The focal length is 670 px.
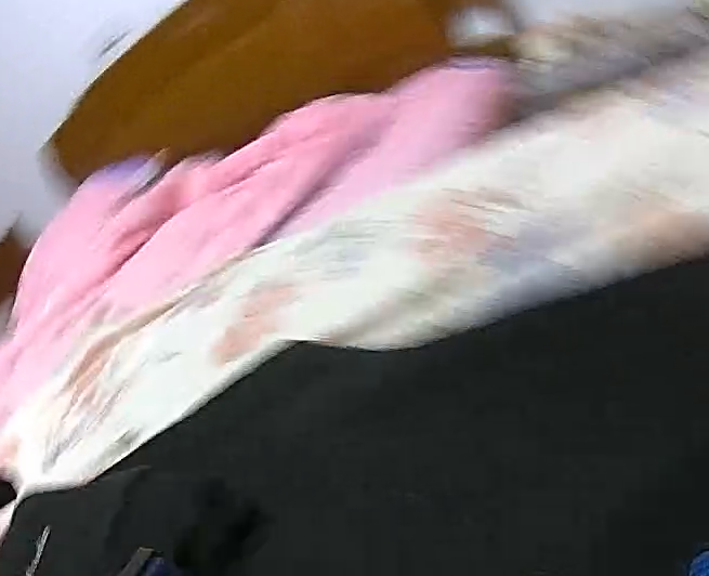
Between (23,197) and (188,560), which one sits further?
(23,197)

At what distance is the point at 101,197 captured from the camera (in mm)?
1974

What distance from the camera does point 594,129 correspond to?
461mm

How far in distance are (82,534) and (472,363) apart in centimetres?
24.9

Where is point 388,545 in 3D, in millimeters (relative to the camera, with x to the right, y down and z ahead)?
(11, 94, 234)

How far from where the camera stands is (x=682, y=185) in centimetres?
33.5

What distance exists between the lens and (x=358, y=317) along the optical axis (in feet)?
1.434

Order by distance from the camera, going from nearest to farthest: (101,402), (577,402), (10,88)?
1. (577,402)
2. (101,402)
3. (10,88)

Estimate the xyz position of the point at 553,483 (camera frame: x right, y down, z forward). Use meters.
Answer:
(0.066, 0.065, 0.210)

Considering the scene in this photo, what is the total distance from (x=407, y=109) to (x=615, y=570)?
1368 mm

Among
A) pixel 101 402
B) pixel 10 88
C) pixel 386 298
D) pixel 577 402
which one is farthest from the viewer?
pixel 10 88

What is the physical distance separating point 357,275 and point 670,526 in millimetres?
343

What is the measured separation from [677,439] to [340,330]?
0.273m

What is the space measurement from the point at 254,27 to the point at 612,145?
1.659m

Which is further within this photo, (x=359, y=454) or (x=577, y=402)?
(x=359, y=454)

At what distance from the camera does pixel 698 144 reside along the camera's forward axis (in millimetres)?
361

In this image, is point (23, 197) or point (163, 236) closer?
point (163, 236)

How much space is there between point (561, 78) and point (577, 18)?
1.132 ft

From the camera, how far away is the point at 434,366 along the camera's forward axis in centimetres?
29.9

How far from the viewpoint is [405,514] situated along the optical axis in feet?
0.788

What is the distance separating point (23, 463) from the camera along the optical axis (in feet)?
2.253

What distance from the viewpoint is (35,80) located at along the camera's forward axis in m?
2.401

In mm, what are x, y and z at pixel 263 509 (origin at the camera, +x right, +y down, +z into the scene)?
(-44, 101, 298)
